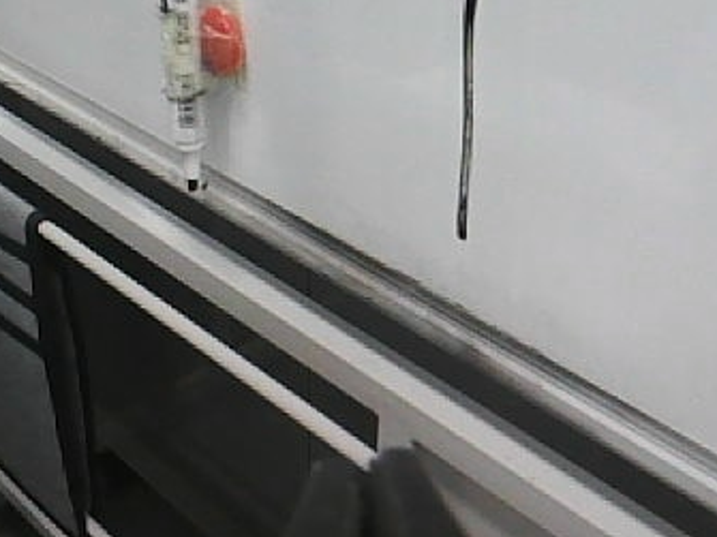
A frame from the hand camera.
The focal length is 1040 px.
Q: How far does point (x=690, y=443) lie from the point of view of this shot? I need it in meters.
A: 0.331 m
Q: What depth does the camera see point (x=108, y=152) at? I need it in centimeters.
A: 56.3 cm
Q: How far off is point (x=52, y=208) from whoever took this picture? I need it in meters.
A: 0.646 m
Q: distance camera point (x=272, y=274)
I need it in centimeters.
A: 47.9 cm
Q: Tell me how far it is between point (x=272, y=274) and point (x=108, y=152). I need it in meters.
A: 0.143 m
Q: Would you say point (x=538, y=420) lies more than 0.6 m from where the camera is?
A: no
